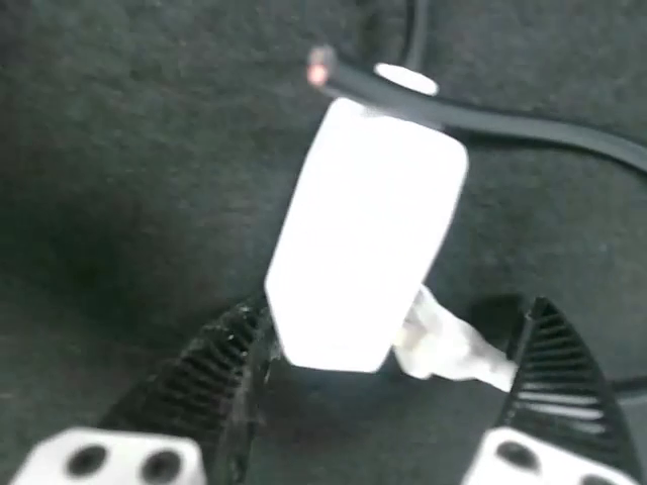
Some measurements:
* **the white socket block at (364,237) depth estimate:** 9.8 centimeters
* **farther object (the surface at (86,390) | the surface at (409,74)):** the surface at (86,390)
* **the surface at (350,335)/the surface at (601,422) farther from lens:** the surface at (350,335)
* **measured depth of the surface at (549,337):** 10.1 centimeters
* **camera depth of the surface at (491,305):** 12.9 centimeters
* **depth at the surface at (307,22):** 9.5 centimeters
